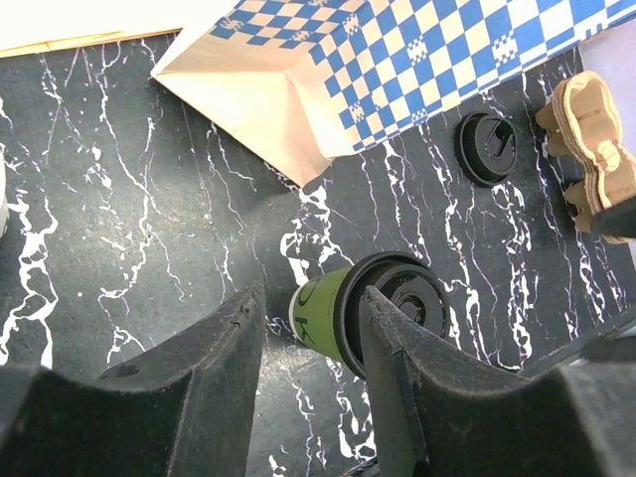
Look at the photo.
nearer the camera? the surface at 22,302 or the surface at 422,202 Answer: The surface at 22,302 is closer to the camera.
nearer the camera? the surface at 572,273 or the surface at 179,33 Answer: The surface at 179,33 is closer to the camera.
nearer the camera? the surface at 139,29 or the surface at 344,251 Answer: The surface at 139,29 is closer to the camera.
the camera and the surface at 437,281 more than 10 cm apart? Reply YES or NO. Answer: YES
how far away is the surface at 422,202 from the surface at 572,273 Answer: Roughly 26 cm in a straight line.
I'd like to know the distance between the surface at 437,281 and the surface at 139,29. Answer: Looks like 29 cm.
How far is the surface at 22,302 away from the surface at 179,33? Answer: My estimate is 23 cm.
